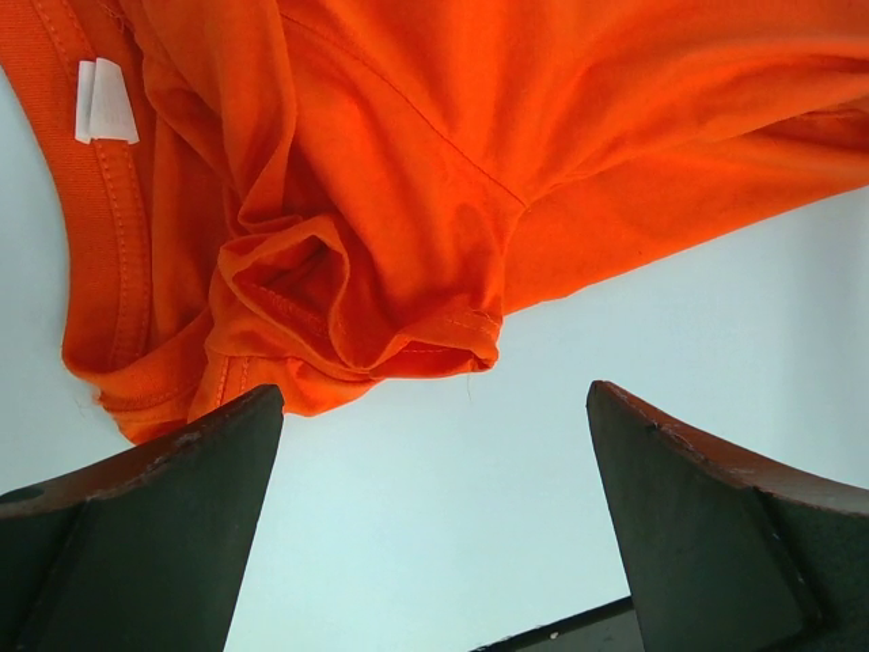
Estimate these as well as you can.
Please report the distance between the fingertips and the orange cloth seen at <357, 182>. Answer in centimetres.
That's about 8.6 cm.
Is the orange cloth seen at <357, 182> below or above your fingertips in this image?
The orange cloth seen at <357, 182> appears above the fingertips in the image.
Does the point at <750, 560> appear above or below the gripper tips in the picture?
The point at <750, 560> appears below the gripper tips in the picture.
